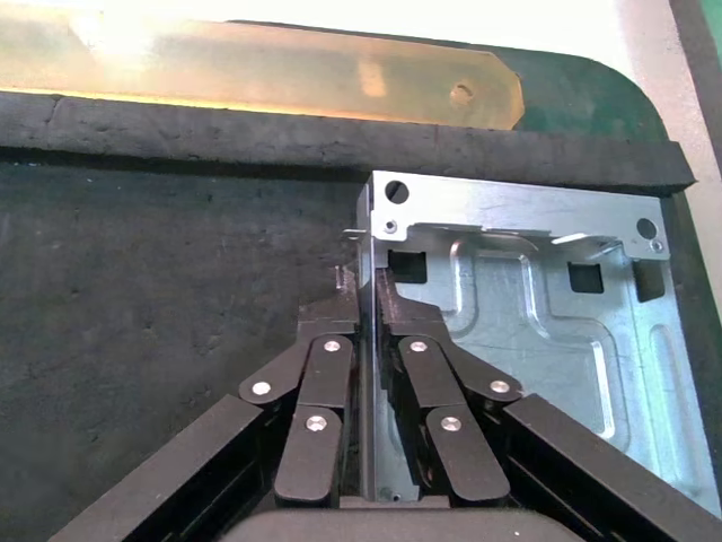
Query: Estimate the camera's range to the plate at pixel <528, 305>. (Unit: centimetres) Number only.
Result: 17
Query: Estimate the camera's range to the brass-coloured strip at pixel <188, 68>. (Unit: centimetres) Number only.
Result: 17
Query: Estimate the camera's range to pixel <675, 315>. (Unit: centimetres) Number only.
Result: 17
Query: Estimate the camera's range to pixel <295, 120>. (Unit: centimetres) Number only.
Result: 17
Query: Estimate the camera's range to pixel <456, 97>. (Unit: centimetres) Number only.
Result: 19
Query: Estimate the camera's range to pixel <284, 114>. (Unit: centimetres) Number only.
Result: 17
